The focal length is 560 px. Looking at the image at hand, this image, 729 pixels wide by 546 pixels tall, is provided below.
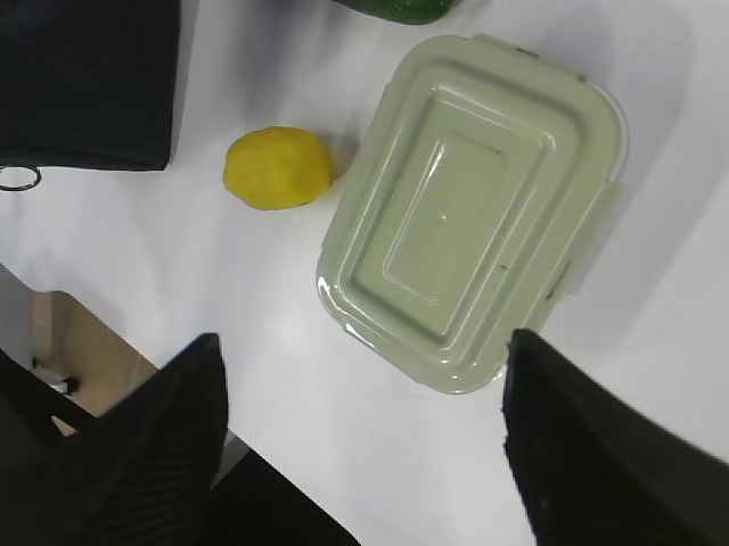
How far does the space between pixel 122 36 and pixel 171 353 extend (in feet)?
0.742

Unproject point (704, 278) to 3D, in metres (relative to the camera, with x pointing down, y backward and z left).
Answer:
(0.011, -0.246, -0.147)

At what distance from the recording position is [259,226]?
14.74 inches

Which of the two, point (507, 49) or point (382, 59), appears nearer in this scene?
point (507, 49)

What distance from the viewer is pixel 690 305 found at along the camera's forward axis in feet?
0.818

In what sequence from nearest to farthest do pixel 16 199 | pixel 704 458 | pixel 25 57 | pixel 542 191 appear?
pixel 704 458 → pixel 542 191 → pixel 25 57 → pixel 16 199

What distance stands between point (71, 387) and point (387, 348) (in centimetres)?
206.4

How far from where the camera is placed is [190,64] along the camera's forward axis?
1.290 ft

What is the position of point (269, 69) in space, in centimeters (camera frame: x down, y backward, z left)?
(-11.7, -35.9, 6.2)

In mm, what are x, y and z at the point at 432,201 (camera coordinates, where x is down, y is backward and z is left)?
(-22, -240, -28)

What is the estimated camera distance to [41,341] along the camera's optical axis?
2060mm

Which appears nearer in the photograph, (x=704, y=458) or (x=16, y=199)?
(x=704, y=458)

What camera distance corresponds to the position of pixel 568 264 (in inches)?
8.75

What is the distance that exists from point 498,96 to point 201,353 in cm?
16.3

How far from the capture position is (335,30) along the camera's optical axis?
332mm

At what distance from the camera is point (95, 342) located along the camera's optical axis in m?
1.878

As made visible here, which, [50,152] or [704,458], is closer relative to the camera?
[704,458]

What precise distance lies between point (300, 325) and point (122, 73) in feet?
0.646

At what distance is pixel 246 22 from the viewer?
36.6 centimetres

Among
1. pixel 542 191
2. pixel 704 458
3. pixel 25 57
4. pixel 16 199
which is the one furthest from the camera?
pixel 16 199

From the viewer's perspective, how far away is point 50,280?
19.92 inches

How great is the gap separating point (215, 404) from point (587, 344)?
21.2cm

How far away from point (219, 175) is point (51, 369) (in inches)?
79.16
